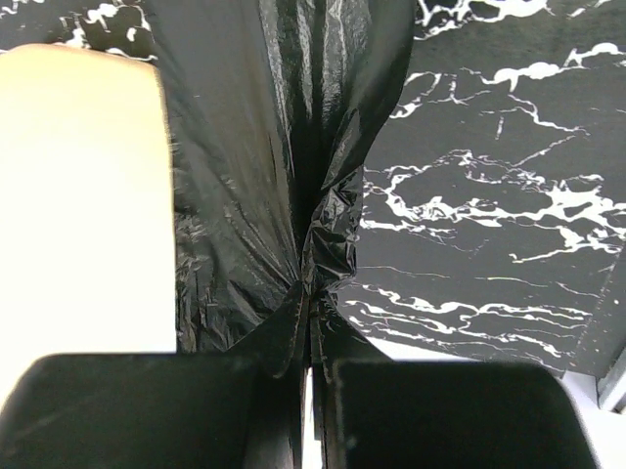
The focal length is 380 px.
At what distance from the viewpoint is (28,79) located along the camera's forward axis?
253mm

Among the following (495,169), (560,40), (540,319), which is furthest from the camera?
(540,319)

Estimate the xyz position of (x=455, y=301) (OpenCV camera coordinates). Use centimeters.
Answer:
(13.8, 6.2, 37.2)

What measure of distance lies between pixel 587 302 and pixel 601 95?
186 mm

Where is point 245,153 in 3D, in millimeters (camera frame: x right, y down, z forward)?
(-33, -40, 181)

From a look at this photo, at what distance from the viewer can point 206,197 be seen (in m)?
0.20

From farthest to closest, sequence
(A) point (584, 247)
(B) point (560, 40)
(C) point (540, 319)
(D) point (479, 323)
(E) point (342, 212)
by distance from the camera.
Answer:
1. (D) point (479, 323)
2. (C) point (540, 319)
3. (A) point (584, 247)
4. (B) point (560, 40)
5. (E) point (342, 212)

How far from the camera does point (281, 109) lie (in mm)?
168

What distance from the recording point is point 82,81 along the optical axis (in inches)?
10.18

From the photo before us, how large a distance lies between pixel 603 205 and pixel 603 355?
209mm

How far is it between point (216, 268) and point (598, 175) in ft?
0.75

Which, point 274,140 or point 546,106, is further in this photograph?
point 546,106

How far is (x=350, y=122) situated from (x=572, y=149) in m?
0.14

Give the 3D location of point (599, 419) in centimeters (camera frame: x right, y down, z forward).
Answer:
(31.4, 20.0, 41.6)

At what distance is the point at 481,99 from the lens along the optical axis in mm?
215

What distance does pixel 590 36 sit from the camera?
17.6 centimetres

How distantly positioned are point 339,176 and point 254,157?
0.04 m

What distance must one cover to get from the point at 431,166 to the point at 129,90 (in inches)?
8.52

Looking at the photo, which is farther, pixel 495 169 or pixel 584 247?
pixel 584 247

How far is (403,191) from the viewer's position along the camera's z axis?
0.949ft

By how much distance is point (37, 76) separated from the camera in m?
0.26

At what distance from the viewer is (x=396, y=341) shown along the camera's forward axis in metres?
0.48

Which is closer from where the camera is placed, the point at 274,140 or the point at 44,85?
the point at 274,140
